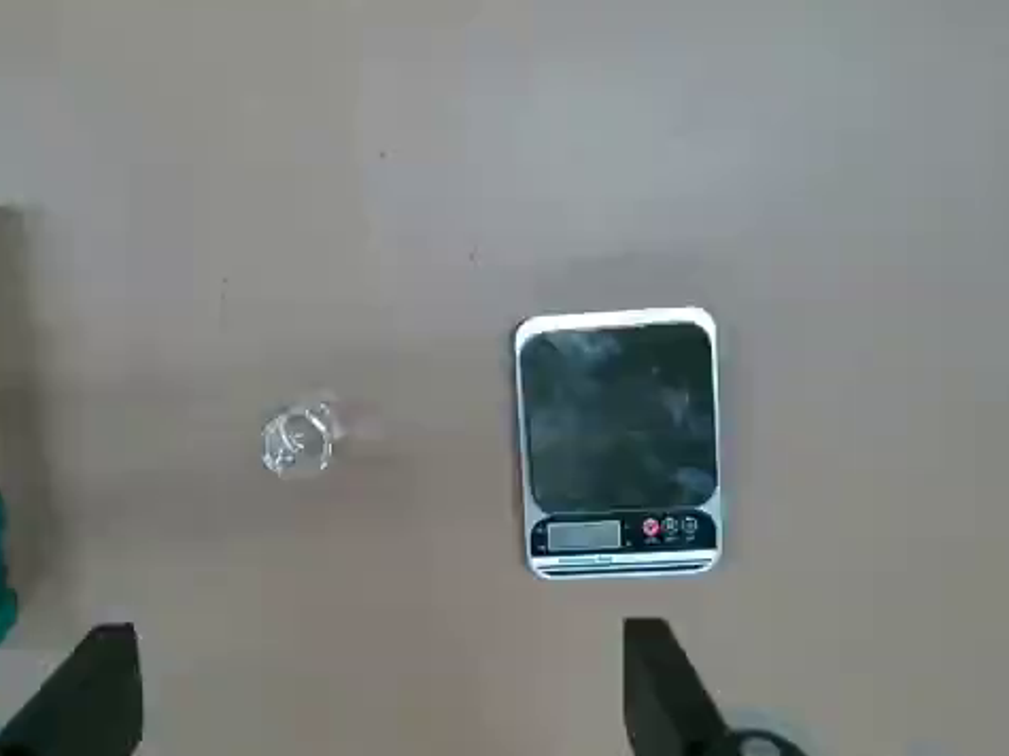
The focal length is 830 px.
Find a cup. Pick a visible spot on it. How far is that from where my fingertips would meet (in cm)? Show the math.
Where the fingertips would meet: pixel (389, 625), depth ~ 15.6 cm
Cup: pixel (298, 442), depth ~ 64.6 cm
Forward = object depth - fingertip depth = 64.6 - 15.6 = 49.0 cm
Right of the fingertips ~ -9.8 cm
Down from the fingertips ~ 2.8 cm
Distance = sqrt(forward**2 + right**2 + down**2) = sqrt(49.0**2 + (-9.8)**2 + 2.8**2) = 50.0 cm
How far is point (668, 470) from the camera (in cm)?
61.7
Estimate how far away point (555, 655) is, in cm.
65.8
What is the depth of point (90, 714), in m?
0.118
